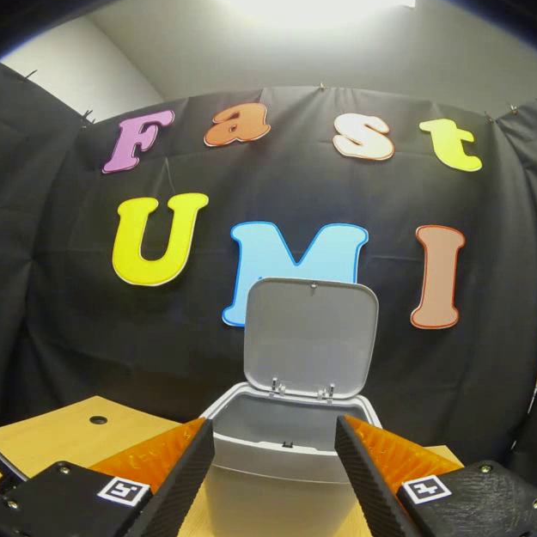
Along the camera's viewing axis, the small grey plastic desktop bin located at (308, 353) is 40.3 cm out.
The lid located at (311, 316) lies at roughly 39.3 cm from the camera.
The lid located at (311, 316) measures 19.4 cm across.
Measured point to point, the small grey plastic desktop bin located at (308, 353) and the lid located at (311, 316) are 6.5 cm apart.
